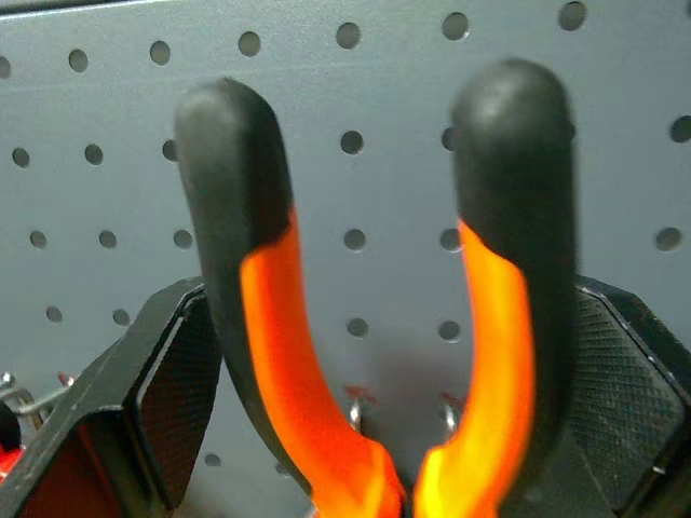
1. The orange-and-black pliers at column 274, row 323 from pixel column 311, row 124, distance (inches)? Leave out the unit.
2.9
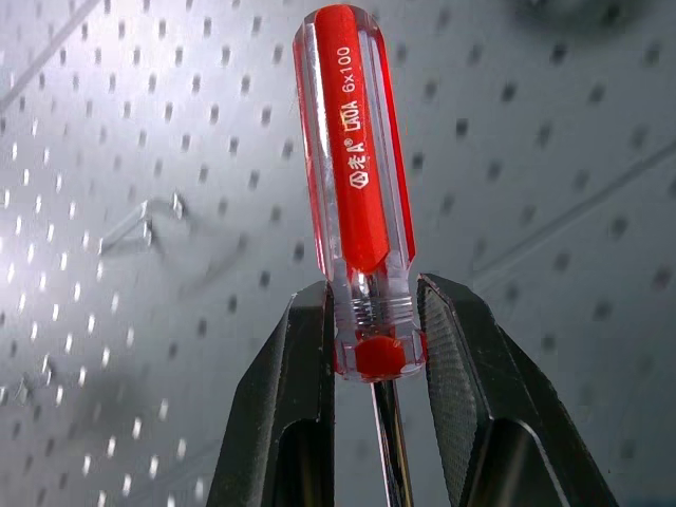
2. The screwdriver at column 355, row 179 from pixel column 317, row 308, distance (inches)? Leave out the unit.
1.3
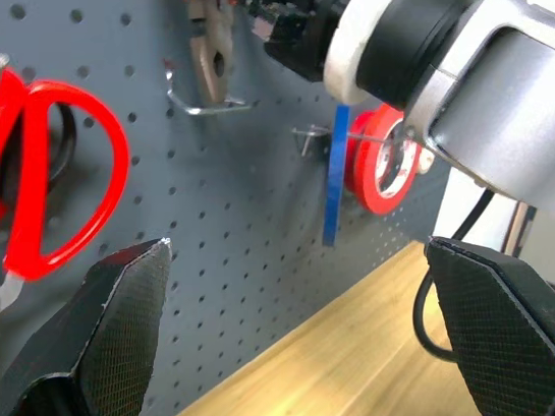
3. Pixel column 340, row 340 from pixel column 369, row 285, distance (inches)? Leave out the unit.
4.6
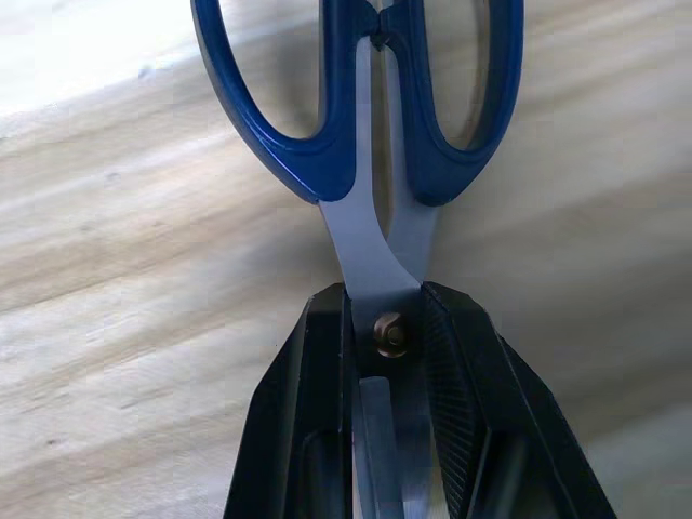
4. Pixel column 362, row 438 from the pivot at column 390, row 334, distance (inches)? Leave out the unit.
0.9
